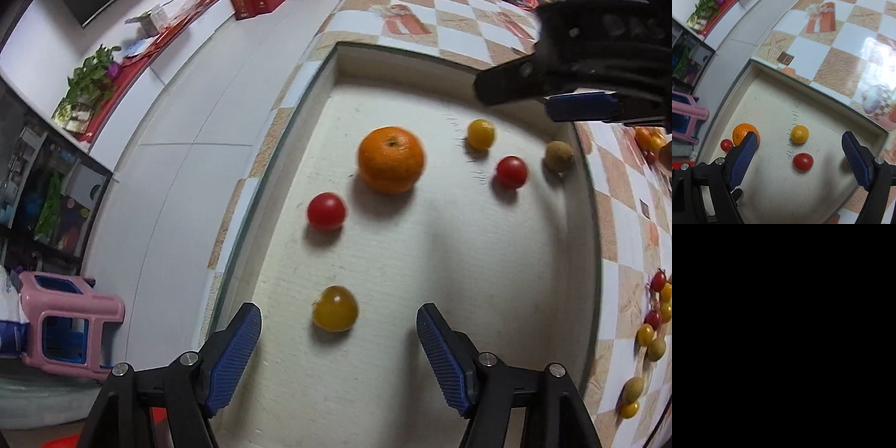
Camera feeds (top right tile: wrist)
### Compare the depth of the checkered tablecloth at (x=868, y=40) and the red tomato at (x=802, y=161); which is closer to the camera?
A. the red tomato B. the checkered tablecloth
A

### Find the true width of the yellow tomato at (x=800, y=134). Roughly is fine.
22 mm.

### Work out how far the yellow tomato at (x=800, y=134) is from the camera's viewpoint.
A. 98 mm B. 226 mm C. 149 mm D. 65 mm
C

